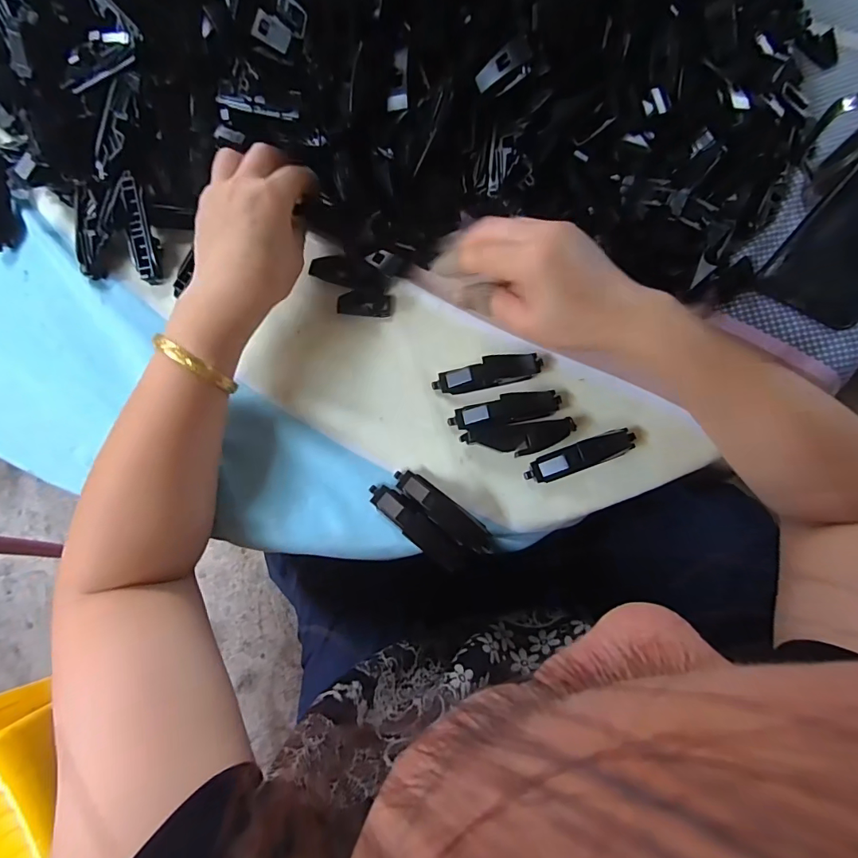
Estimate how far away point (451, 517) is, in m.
0.307
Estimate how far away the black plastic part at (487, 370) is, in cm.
33.3
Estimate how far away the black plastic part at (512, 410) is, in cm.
32.8
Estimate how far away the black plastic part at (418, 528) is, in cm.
31.1
